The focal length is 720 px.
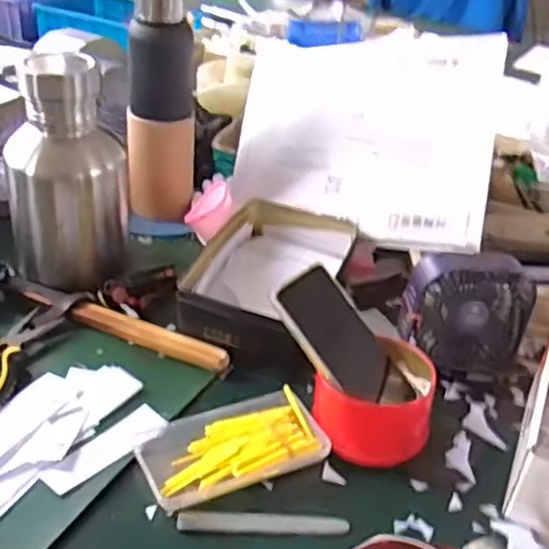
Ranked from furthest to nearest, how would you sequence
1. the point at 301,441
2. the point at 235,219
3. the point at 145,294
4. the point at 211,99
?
the point at 211,99 > the point at 235,219 > the point at 145,294 > the point at 301,441

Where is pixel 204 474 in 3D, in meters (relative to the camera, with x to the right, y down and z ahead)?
(-0.056, 0.161, 0.577)

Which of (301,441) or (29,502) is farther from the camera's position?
(301,441)

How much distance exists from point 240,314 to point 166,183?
11.74 inches

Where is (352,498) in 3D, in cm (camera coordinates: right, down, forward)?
(6.5, 18.5, 59.5)

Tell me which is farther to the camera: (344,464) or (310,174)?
(310,174)

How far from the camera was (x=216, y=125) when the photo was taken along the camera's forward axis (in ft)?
3.466

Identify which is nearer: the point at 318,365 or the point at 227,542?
the point at 227,542

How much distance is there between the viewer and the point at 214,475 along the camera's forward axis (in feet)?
1.888

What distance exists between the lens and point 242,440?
1.966ft

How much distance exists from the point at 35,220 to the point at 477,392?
0.485 meters

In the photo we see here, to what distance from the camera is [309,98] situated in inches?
35.18

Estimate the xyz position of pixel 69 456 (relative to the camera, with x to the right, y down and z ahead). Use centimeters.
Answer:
(-16.8, 14.9, 58.8)

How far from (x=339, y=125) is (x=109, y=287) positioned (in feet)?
1.108

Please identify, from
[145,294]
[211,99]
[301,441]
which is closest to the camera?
[301,441]

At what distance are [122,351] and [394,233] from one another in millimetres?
334

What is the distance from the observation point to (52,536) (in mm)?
527

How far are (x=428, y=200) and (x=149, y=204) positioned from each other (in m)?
0.349

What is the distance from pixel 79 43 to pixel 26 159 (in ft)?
1.319

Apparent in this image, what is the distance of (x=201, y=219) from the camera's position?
837 mm

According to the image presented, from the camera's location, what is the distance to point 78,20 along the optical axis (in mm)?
1502

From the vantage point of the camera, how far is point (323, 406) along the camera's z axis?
0.623 m

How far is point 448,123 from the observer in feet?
2.659
